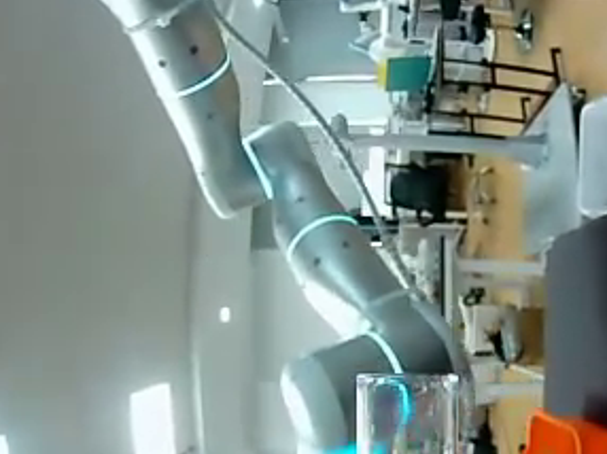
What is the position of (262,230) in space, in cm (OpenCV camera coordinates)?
(-52.4, 2.9, 574.2)

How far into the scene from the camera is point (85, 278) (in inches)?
96.57

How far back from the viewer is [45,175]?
6.901 feet

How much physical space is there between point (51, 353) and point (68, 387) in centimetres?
23.4

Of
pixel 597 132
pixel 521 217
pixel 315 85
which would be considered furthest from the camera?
pixel 315 85

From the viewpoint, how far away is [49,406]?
1941 mm

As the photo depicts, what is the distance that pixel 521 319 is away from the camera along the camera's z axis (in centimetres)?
198.0

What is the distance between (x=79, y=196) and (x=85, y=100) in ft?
1.861

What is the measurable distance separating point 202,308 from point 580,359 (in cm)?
377.9

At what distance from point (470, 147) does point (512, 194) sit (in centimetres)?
104.6

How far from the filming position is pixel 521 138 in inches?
87.67

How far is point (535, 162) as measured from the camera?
2.215 meters

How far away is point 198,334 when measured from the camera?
12.611 feet

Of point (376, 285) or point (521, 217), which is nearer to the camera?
point (376, 285)

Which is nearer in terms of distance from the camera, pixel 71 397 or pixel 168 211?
pixel 71 397

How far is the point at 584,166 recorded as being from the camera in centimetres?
140.3

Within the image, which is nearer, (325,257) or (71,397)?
(325,257)

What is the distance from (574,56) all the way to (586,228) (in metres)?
2.092

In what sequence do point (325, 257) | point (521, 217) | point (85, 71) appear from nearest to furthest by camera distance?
point (325, 257)
point (85, 71)
point (521, 217)

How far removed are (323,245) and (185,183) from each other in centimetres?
364.3

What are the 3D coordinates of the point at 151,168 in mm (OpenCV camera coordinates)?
(-1164, -490, 3320)

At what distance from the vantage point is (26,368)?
72.15 inches

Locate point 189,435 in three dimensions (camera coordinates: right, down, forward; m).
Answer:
(-1.071, 1.748, 3.588)
